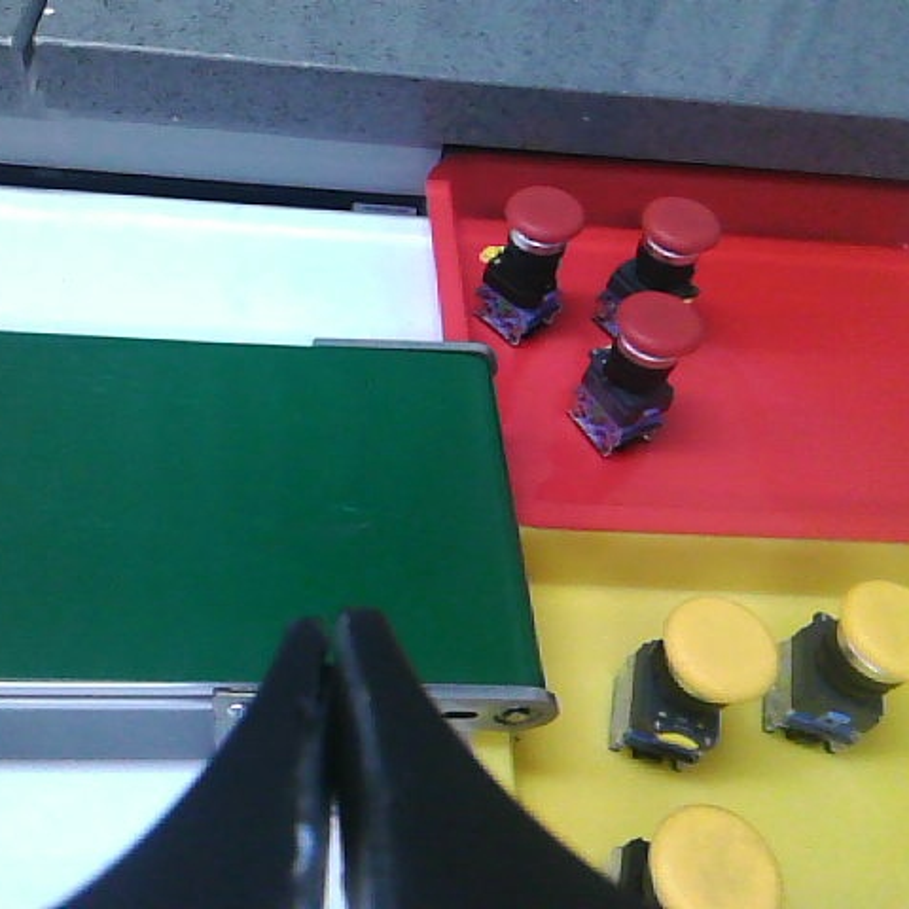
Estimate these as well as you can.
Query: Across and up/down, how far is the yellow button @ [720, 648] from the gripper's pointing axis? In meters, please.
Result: right by 0.126 m, then down by 0.106 m
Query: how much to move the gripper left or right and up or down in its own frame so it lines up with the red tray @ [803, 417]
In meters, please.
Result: right by 0.236 m, then down by 0.090 m
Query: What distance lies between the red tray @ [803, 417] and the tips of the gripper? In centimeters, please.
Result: 43.6 cm
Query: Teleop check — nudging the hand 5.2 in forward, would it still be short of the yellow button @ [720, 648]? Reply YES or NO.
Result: YES
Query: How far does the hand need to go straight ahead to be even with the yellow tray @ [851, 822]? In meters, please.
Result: 0.185 m
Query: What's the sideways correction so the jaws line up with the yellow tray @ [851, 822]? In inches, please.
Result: right by 7.6 in
